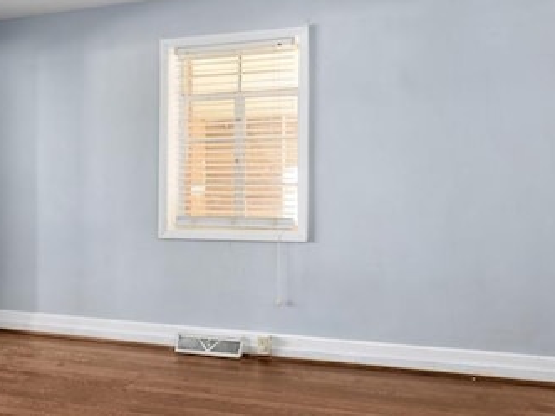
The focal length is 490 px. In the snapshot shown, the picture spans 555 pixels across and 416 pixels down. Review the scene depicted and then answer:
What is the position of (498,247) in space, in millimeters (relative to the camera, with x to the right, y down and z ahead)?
(1389, 245, 3042)

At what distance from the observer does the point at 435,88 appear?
3145mm

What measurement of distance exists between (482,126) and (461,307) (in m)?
1.16

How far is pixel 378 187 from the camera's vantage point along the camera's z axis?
329 cm

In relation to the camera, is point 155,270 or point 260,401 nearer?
point 260,401

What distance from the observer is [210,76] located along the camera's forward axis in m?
3.76

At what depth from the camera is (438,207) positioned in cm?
316

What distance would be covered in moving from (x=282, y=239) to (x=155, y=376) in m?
1.22

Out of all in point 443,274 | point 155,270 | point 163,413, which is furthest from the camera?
point 155,270

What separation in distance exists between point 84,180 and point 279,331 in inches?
78.5

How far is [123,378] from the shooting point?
3186 mm

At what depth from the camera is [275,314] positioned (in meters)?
3.56

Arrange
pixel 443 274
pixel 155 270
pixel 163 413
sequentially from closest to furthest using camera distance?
pixel 163 413
pixel 443 274
pixel 155 270

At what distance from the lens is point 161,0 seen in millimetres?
3828

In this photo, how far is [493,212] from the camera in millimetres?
3050

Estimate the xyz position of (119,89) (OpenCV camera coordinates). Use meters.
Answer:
(-1.24, -0.94, 3.95)

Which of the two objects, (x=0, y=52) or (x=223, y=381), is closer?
(x=223, y=381)

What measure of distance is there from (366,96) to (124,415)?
2.39 meters

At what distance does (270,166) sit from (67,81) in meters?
1.91

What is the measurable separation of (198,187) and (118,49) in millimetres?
1292

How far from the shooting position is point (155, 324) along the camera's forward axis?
12.7 ft

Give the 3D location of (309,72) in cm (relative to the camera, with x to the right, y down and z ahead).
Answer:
(23, -94, 342)

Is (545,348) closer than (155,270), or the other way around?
(545,348)
